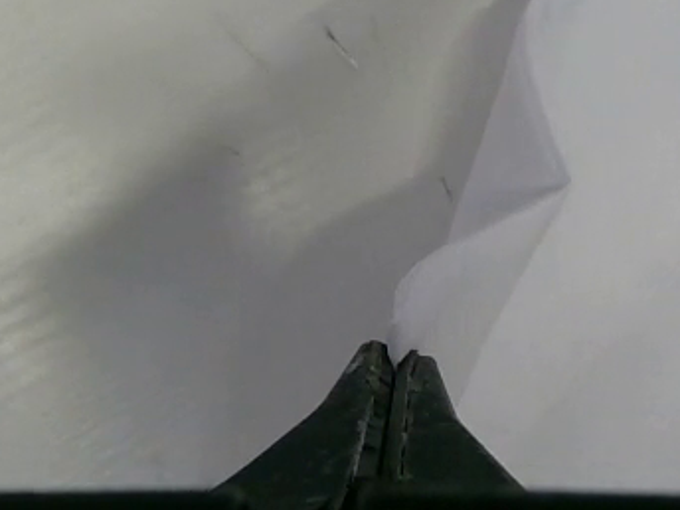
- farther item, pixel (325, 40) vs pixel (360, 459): pixel (325, 40)
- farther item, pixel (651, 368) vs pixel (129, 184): pixel (651, 368)
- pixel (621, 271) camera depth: 248 millimeters
